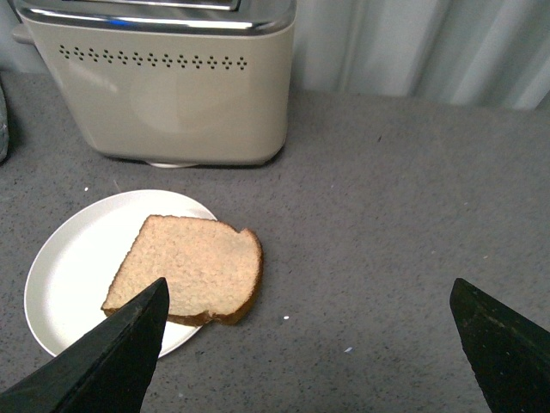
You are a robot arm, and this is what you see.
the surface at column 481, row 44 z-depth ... 19 in
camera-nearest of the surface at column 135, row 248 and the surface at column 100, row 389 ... the surface at column 100, row 389
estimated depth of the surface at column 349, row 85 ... 23 in
